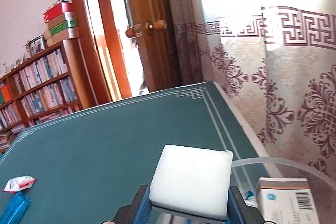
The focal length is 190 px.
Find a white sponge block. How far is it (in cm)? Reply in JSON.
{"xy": [192, 182], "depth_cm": 11.2}
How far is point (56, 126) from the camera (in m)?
0.510
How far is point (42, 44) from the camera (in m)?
1.119
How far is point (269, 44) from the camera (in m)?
0.194
